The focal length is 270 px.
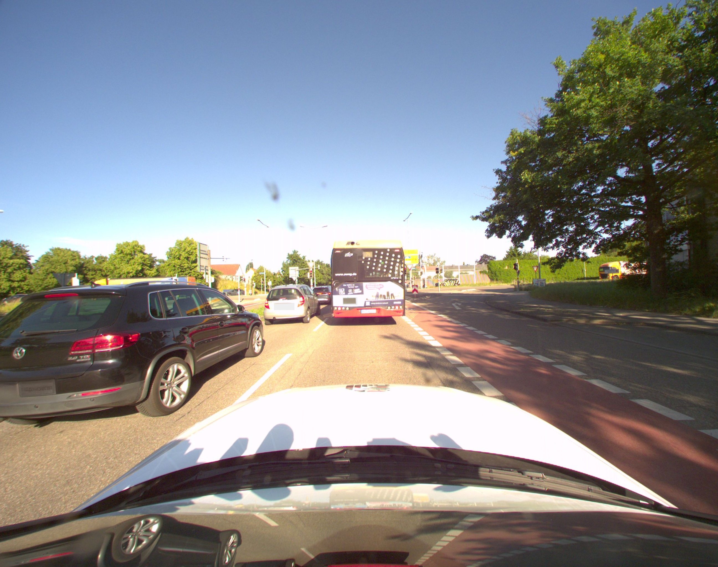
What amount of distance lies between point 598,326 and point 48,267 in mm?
82314

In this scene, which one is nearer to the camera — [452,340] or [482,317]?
[452,340]

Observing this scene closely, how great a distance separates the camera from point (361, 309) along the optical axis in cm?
925

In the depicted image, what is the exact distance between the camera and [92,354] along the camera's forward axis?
2702mm

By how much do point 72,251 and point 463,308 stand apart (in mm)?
85907

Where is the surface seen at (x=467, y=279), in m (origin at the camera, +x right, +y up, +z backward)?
(24.93, 0.51, -64.89)

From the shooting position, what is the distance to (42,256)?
62.8 m

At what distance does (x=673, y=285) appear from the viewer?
1173 centimetres

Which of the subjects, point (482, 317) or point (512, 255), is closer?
point (482, 317)

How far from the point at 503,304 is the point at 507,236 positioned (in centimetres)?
396

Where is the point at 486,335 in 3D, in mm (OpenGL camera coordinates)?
(3496, -1494, -7655)

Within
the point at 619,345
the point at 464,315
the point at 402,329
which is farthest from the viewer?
the point at 464,315

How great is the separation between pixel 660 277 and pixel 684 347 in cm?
781

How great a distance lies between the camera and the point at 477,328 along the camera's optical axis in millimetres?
8840

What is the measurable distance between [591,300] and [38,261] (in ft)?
331

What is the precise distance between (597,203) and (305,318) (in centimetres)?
1346

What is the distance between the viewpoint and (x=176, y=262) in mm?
53283

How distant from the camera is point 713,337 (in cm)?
644

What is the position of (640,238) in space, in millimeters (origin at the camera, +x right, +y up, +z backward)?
(16292, 2552, -15848)

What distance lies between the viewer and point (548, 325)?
9.31 meters

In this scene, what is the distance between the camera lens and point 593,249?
53.4ft

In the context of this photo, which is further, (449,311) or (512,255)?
(512,255)

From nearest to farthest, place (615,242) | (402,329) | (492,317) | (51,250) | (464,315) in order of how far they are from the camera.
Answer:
(402,329) → (492,317) → (464,315) → (615,242) → (51,250)
